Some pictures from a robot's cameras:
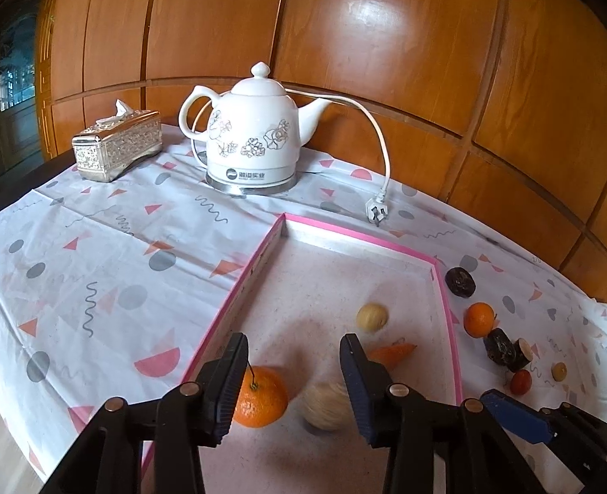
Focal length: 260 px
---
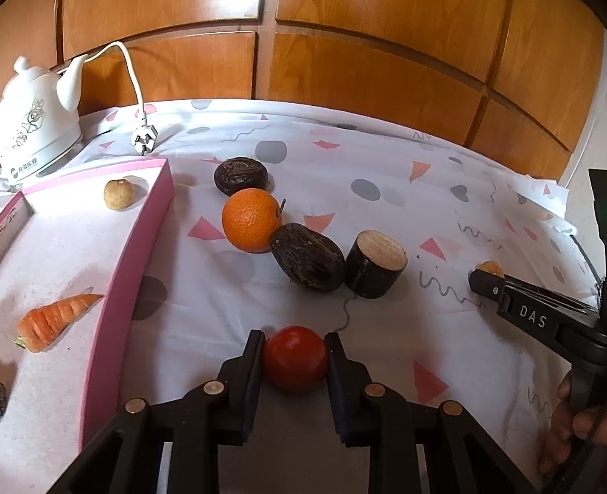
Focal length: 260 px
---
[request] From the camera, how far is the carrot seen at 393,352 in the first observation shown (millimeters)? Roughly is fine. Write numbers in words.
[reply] one hundred eighty-six millimetres
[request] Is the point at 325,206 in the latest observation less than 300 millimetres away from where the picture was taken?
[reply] yes
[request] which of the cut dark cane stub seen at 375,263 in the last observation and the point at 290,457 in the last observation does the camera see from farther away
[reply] the cut dark cane stub seen at 375,263 in the last observation
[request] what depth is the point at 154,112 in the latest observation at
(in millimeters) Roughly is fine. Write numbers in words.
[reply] three hundred two millimetres
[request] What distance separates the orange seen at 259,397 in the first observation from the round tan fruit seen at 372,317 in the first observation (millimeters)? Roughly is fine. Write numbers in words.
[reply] one hundred twenty-two millimetres
